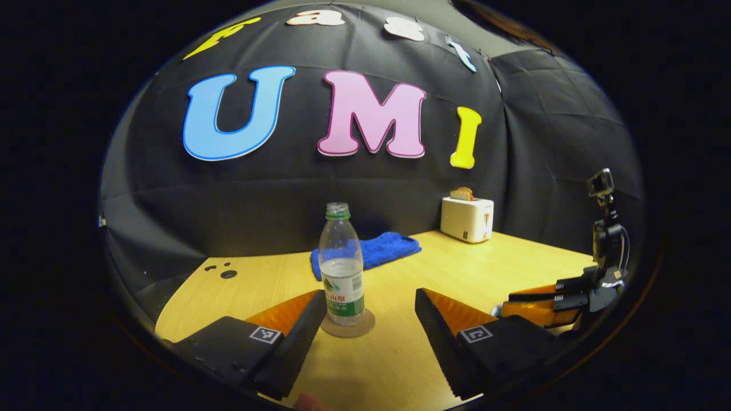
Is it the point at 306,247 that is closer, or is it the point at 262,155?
the point at 262,155

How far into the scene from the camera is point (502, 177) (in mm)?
651

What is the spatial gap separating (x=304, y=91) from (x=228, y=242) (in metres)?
0.572

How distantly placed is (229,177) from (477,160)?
0.891 meters

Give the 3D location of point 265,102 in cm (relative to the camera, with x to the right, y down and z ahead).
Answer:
(-28.1, -33.8, 36.9)

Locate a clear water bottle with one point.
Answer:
[341, 268]

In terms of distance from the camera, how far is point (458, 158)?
637 millimetres

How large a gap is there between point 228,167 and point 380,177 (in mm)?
464

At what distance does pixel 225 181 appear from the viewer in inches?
15.43

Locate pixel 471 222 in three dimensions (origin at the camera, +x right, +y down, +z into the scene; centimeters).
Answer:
(35.8, 5.2, 54.9)

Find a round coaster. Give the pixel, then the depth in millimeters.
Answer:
[348,330], 227 millimeters

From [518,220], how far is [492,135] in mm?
474

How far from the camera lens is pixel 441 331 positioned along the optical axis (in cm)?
7.9

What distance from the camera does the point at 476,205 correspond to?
52.8cm

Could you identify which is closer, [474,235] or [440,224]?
[474,235]

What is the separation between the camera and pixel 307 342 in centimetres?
8.4

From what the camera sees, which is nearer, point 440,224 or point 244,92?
point 244,92

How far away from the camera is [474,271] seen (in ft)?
1.253

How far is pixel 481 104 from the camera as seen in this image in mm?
562
